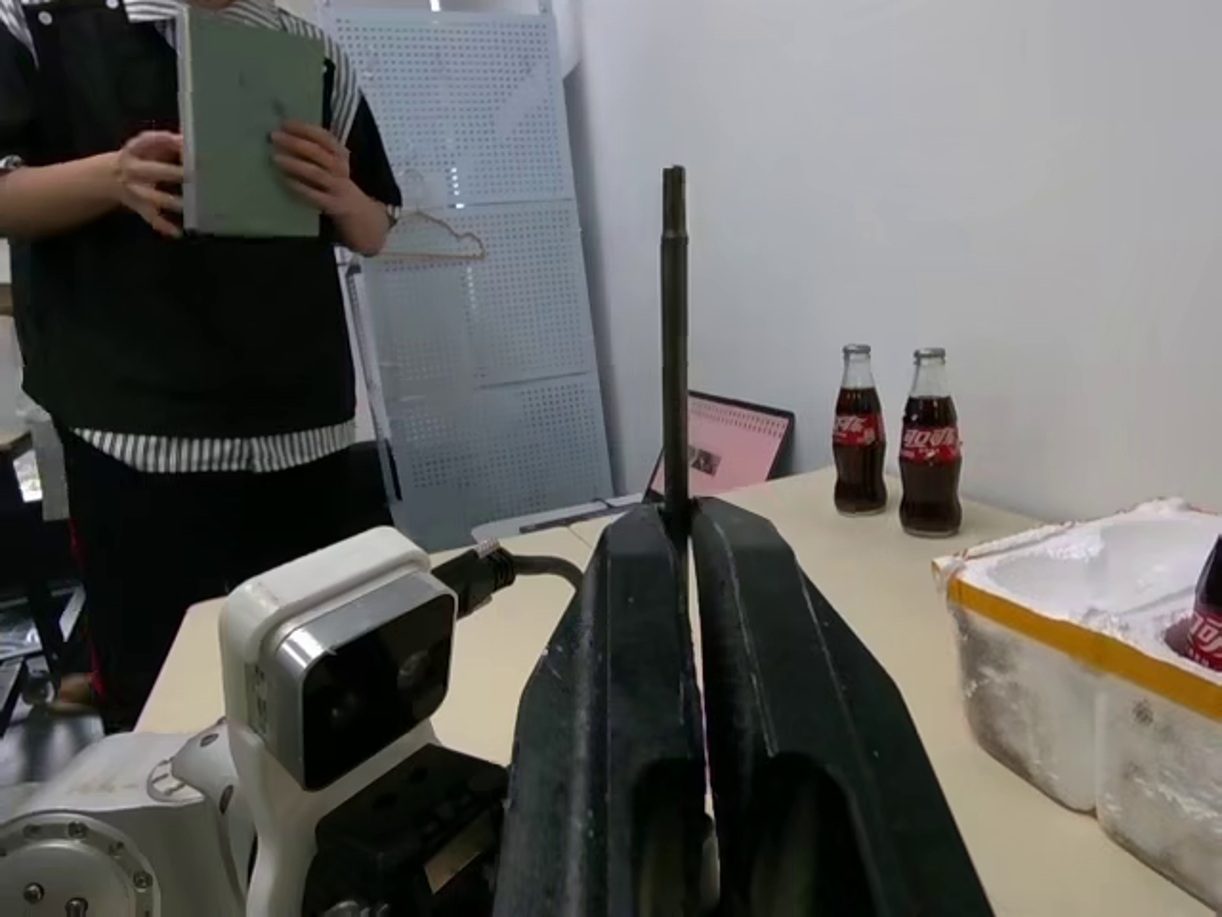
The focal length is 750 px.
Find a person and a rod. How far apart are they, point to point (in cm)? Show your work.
Person: at (210, 285), depth: about 87.7 cm
Rod: at (674, 325), depth: about 10.0 cm
Gap across the image: about 50.4 cm
Depth gap = 87.7 - 10.0 = 77.7 cm
Distance = sqrt(gap across the image^2 + depth gap^2) = sqrt(50.4^2 + 77.7^2) = 92.6 cm
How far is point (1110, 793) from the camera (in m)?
0.328
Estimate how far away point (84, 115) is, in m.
0.827
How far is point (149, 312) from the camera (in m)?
0.864
